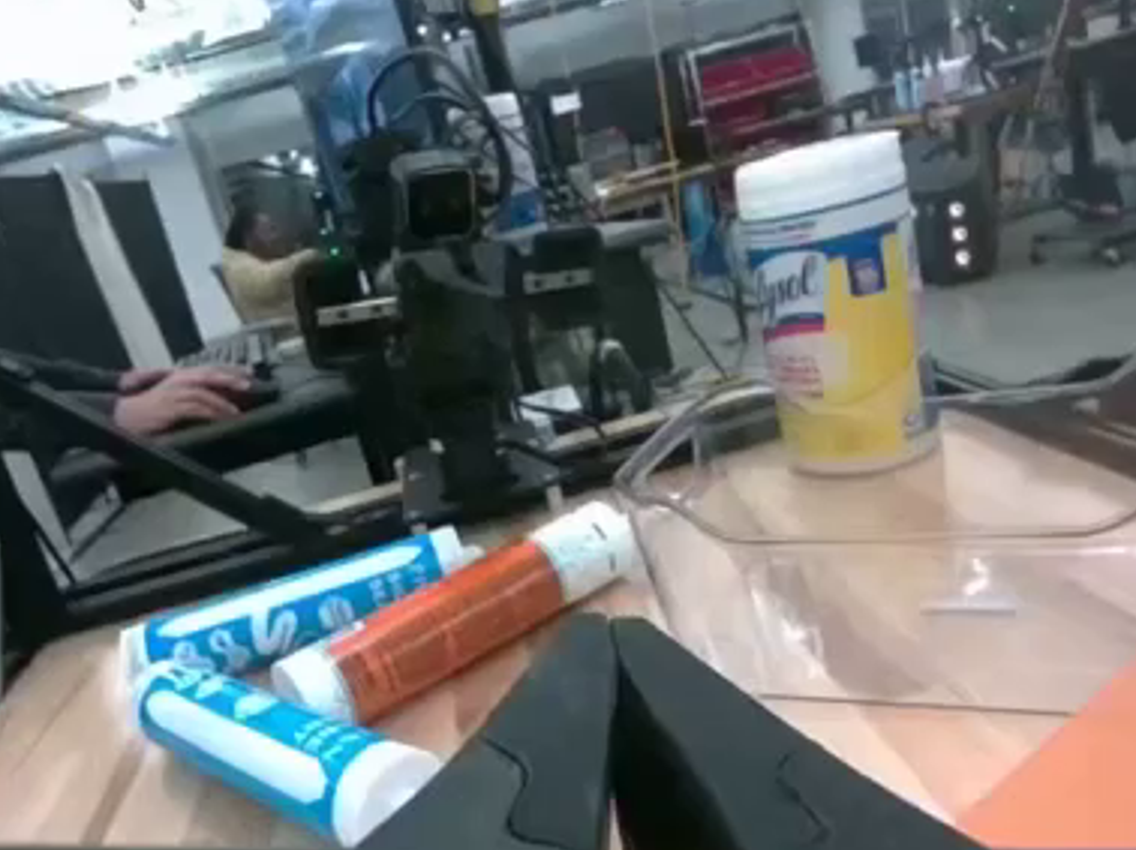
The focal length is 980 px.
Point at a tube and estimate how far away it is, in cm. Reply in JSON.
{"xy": [353, 674], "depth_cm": 49.7}
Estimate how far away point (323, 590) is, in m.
0.606
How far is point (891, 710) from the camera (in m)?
0.415
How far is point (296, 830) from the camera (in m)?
0.444
